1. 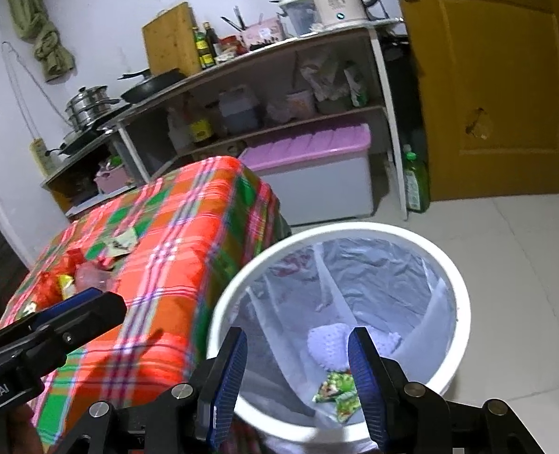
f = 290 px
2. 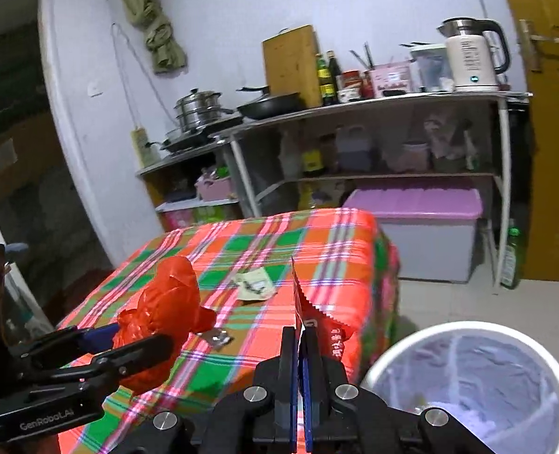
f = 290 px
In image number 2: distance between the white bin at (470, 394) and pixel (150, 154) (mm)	1750
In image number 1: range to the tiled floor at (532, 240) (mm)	735
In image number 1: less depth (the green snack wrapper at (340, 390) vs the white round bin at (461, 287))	white round bin
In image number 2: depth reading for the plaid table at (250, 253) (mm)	520
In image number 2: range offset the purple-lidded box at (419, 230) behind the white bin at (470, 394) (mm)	651
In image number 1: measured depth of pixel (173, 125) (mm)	1277
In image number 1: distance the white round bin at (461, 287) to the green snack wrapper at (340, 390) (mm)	226
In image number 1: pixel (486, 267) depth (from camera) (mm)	732
